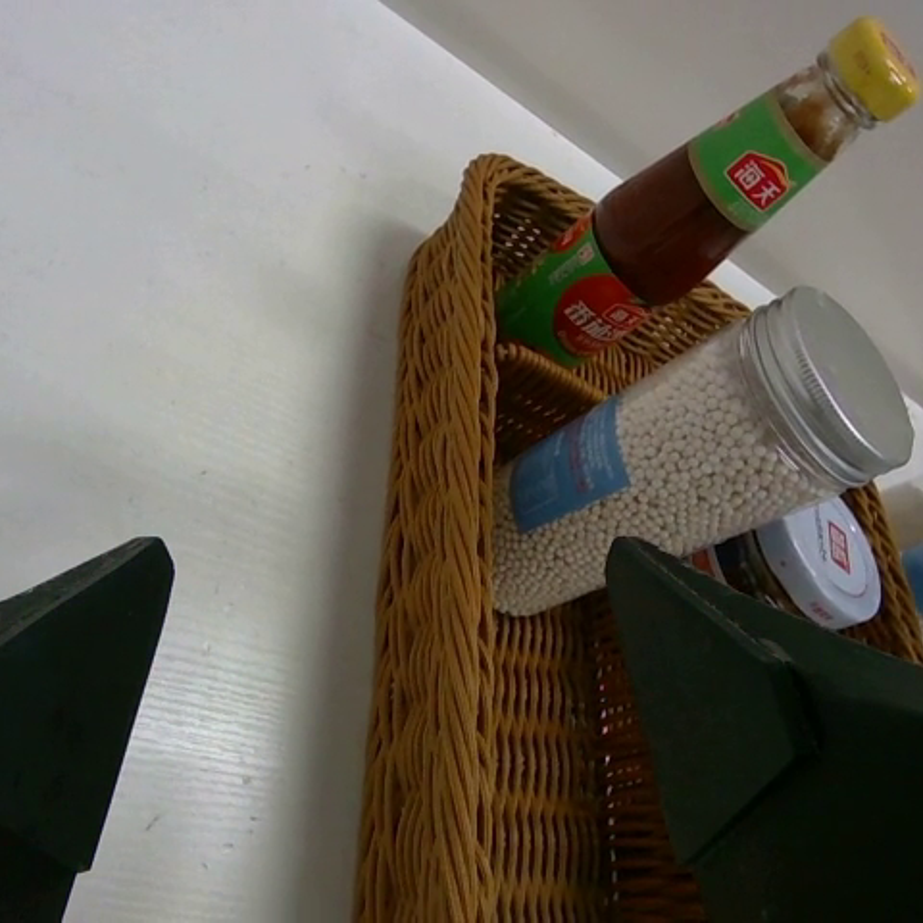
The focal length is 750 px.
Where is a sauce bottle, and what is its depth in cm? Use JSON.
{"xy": [656, 235], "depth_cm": 28.5}
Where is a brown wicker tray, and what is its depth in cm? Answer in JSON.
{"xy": [510, 798], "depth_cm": 26.3}
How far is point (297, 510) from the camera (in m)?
0.275
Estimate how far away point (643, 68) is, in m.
0.521
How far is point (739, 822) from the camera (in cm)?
9.1
